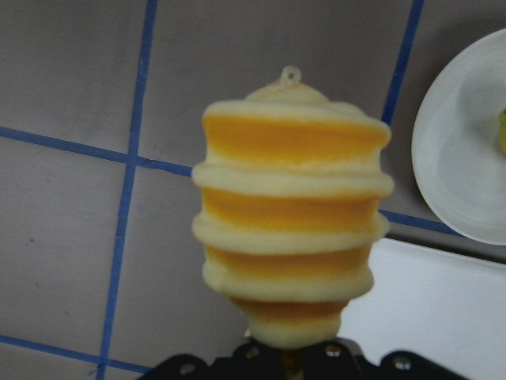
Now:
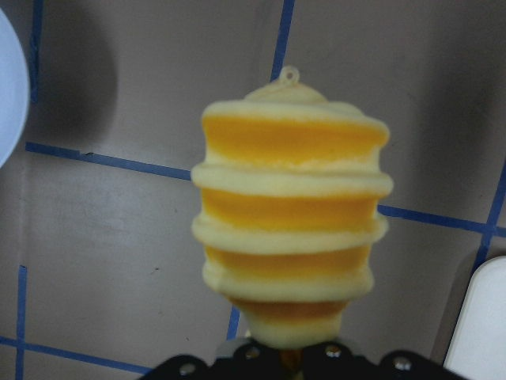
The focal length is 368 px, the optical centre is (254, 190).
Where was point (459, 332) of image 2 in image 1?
hidden
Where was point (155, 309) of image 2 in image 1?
[31, 282]
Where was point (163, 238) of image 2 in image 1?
[36, 209]
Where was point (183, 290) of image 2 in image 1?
[59, 262]
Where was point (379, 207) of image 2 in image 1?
hidden
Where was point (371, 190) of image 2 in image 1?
moved
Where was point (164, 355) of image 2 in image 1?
[43, 327]
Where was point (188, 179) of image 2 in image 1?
[60, 148]
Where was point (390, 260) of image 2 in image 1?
hidden
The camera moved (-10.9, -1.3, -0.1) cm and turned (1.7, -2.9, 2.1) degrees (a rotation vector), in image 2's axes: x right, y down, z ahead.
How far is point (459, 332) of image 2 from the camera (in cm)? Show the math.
Match in image 1: hidden, so can't triangulate
Depth ≈ 38.8 cm
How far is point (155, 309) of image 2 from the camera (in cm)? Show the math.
Match in image 1: (31, 282)
Lens distortion: small
With the camera's turn undone = (31, 282) rotated by (-1.7, 2.9, -2.1) degrees = (58, 299)
Parallax in x = 58 − 155 = -97 px
Pixels from centre = 58 − 254 = -196 px
Depth = (focal length × move right − pixels from centre × move ahead) ÷ parallax = (368 × (-10.9) − (-196) × (-0.1)) ÷ (-97) = (-4011.2 − 19.6) ÷ (-97) = -4030.8 ÷ (-97) = 41.6 cm
